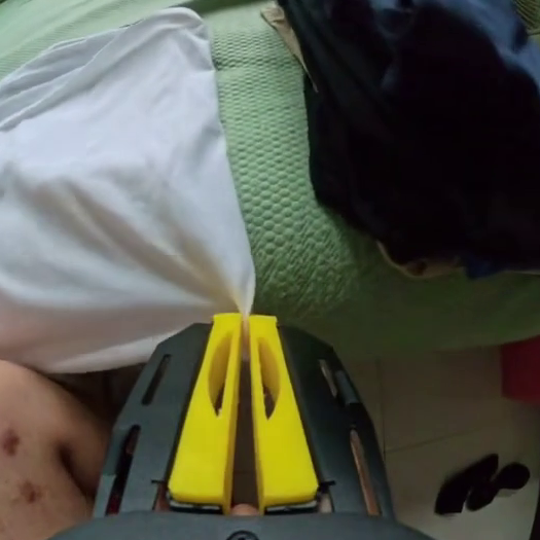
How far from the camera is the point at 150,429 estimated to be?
6.3 centimetres

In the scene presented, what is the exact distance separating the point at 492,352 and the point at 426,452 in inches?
14.24

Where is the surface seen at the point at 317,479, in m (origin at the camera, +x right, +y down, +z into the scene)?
(0.012, 0.048, 0.055)

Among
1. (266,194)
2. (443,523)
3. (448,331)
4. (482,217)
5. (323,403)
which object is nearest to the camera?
(323,403)

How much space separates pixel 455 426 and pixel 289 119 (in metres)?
0.832

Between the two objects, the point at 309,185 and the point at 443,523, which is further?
the point at 443,523

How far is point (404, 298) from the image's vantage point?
0.204 metres

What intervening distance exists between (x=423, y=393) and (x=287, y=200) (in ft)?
2.277

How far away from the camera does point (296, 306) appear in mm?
201

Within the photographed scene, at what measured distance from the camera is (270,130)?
217 millimetres

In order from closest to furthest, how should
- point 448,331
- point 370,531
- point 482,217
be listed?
1. point 370,531
2. point 482,217
3. point 448,331

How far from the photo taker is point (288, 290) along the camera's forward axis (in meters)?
0.198

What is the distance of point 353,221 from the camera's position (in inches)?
7.66

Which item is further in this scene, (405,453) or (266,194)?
(405,453)

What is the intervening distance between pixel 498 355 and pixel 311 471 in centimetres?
96.3

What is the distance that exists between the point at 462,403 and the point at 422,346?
25.59 inches

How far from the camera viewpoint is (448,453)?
600 mm

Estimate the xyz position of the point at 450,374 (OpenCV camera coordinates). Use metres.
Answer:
(0.500, 0.263, 0.670)

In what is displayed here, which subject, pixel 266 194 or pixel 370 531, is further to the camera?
pixel 266 194

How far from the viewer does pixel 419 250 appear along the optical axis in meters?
0.143

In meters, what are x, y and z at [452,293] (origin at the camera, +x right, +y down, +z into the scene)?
(0.147, 0.013, 0.208)

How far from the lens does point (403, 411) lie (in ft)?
2.064

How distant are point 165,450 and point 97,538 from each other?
28 mm
